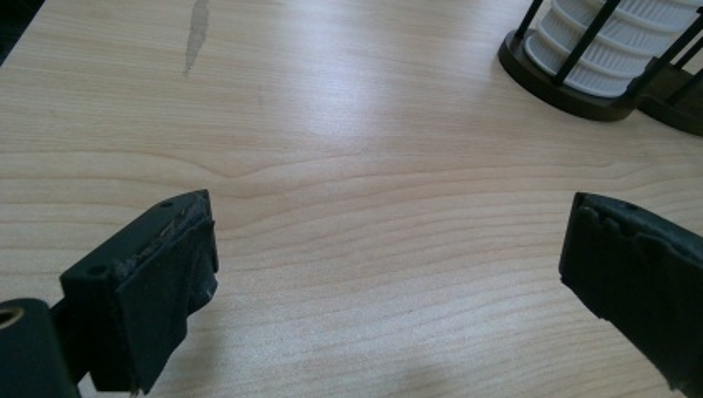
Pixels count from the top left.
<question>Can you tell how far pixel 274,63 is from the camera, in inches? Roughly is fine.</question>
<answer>~8 inches</answer>
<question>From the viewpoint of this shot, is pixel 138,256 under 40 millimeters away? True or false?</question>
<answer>False</answer>
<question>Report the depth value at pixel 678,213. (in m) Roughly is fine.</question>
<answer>~0.20 meters</answer>
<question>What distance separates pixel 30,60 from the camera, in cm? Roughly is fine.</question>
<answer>~16 centimeters</answer>
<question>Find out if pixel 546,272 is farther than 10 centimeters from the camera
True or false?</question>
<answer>True</answer>
